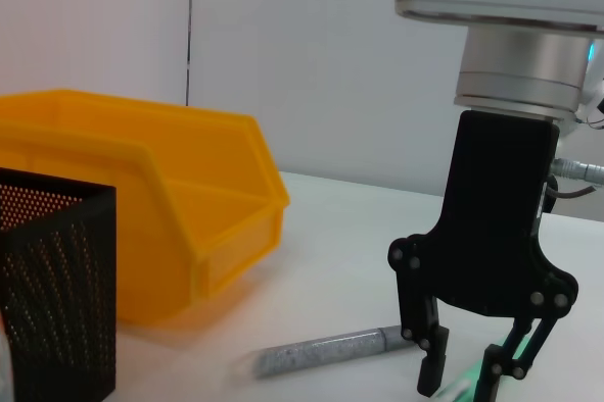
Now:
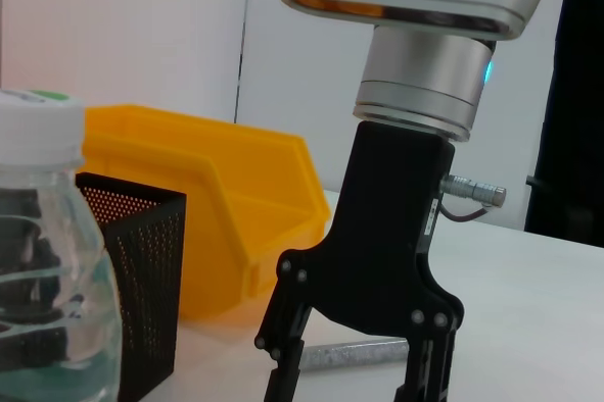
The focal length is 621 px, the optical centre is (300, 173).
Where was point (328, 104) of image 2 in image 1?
[283, 83]
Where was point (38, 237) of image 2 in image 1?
out of view
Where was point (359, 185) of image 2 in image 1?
moved
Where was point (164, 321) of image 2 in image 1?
[98, 333]
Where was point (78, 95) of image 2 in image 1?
[3, 82]
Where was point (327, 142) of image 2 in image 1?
[284, 123]
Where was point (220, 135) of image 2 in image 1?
[162, 119]
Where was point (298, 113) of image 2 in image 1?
[252, 94]
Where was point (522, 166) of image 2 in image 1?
hidden
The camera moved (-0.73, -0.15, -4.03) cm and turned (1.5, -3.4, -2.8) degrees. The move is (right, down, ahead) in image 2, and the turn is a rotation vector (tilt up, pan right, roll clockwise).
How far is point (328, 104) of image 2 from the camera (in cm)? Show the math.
In image 1: (283, 83)
Lens distortion: small
Without the rotation = (283, 83) rotated by (-1.5, 3.4, 2.8) degrees = (324, 100)
Disparity in x = 324 - 328 = -4 px, too small to triangulate
Depth by eye ≈ 84.8 cm
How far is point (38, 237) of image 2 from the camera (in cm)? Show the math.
In image 1: out of view, so can't triangulate
Depth by eye ≈ 17.6 cm
